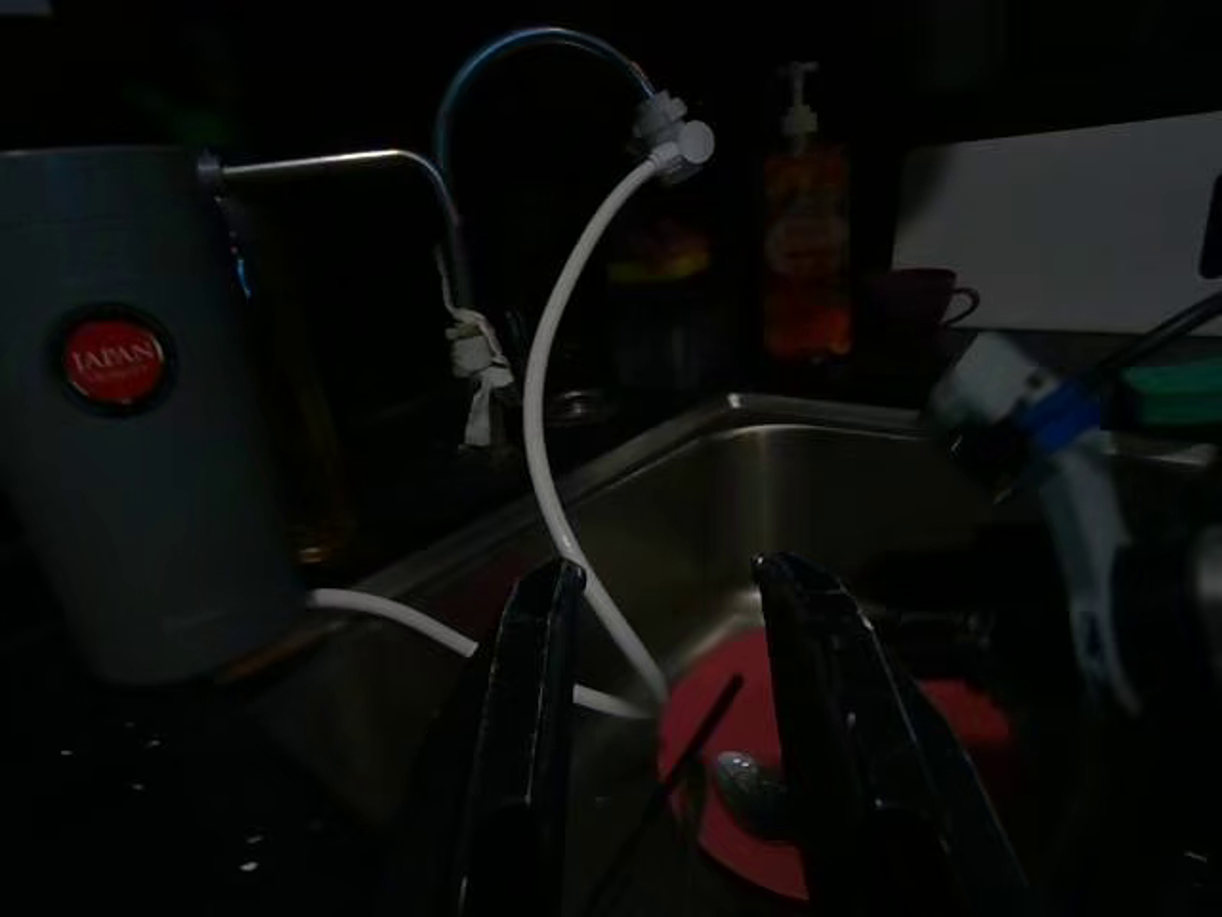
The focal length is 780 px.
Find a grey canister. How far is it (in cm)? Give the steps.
Position in the image: (138, 478)
Endpoints: (72, 150), (179, 678)
Apparent span = √((179 − 72)² + (678 − 150)²) = 539 px
Actual span ≈ 24.9 cm
Depth = focal length × actual span ÷ apparent span = 780 × 24.9 ÷ 539 = 36.0 cm
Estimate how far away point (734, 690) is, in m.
0.537
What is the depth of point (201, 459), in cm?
37.5
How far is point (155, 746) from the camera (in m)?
0.350
